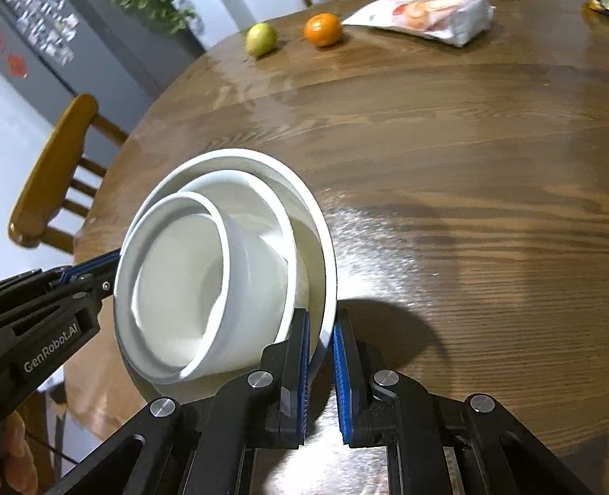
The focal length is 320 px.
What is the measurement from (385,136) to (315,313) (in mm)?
236

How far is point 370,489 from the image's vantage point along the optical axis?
0.171 meters

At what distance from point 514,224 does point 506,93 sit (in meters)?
0.170

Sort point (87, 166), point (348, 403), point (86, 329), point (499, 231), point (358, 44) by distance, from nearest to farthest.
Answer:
point (348, 403), point (86, 329), point (499, 231), point (358, 44), point (87, 166)

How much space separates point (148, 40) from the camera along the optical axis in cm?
103.4

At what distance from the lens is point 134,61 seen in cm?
100.4

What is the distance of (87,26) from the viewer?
2.503 ft

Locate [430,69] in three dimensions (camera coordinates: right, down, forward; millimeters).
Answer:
(155, -219, 323)

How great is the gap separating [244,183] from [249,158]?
1.3 centimetres

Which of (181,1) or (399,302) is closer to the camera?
(399,302)

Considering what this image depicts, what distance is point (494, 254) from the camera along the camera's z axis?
0.689ft

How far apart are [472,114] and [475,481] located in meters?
0.323

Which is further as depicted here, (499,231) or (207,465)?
(499,231)

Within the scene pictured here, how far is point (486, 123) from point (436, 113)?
2.16 inches

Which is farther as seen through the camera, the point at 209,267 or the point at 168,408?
the point at 209,267

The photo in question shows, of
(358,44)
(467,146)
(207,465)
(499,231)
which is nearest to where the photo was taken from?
(207,465)

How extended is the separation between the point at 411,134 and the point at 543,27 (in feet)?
1.104

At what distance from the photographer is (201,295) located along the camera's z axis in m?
0.167

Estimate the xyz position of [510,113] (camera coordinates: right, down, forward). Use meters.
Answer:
(0.213, -0.138, 0.254)

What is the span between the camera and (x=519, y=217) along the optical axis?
212mm

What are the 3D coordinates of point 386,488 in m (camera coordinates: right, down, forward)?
(0.055, 0.169, 0.167)

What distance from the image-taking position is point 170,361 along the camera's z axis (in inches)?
5.59

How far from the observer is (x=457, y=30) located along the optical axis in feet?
0.965
